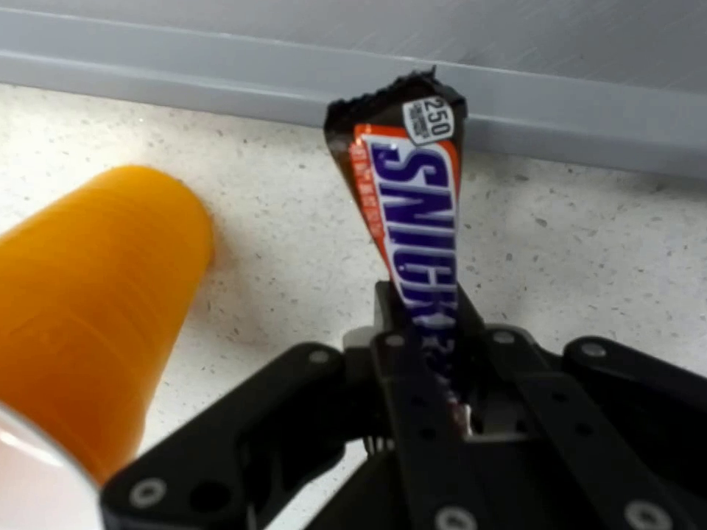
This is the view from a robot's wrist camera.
The actual distance between the orange cup near (89, 288) and the surface at (470, 218) is close to 13 cm.
Relative to the camera, the surface at (107, 328) sits at a depth of 14 cm.
Of the two, the orange cup near (89, 288) and the surface at (594, 327), the farther is the surface at (594, 327).
Going straight from the surface at (395, 252) to the surface at (107, 328) covers 8 cm.
The range from the camera to the surface at (436, 205) is 13 cm.
In this image, the surface at (470, 218) is behind the surface at (147, 286) by roughly 3 cm.
The photo places the surface at (563, 239) at a depth of 20 cm.
The range from the camera to the surface at (395, 252) is 14 cm.
